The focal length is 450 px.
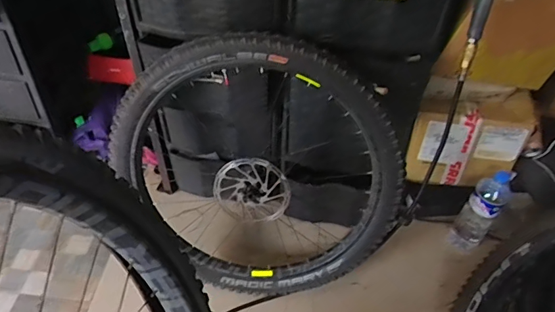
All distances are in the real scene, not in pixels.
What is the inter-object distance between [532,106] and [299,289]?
746 millimetres

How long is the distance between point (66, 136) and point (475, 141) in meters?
1.113

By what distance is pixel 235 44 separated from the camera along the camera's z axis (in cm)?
88.0

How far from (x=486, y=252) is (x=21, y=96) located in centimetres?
130.7

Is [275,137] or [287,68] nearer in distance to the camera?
[287,68]

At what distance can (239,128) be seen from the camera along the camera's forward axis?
1162 millimetres

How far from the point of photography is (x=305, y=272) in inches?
45.61

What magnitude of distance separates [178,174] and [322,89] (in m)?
0.605

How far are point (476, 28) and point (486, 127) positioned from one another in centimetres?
34.4

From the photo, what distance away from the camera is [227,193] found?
3.378ft

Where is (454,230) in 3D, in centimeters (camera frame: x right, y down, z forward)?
(52.6, 22.0, 132.8)

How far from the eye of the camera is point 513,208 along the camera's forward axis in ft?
4.139

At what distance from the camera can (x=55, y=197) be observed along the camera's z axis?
456 mm

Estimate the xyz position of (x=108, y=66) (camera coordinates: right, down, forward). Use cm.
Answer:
(-52.3, -27.6, 138.6)

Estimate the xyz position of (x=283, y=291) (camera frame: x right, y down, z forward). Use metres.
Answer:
(0.015, 0.355, 1.176)

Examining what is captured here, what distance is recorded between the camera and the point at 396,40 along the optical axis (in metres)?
0.956

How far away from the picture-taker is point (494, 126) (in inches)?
42.24

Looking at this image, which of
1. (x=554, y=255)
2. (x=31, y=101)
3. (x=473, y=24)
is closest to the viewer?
(x=473, y=24)

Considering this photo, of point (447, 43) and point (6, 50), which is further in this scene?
point (6, 50)

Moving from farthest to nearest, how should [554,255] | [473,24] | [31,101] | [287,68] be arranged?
1. [31,101]
2. [554,255]
3. [287,68]
4. [473,24]

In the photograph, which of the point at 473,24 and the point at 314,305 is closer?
the point at 473,24

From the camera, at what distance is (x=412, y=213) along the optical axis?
1.358 metres

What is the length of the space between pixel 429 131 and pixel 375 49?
28.8cm
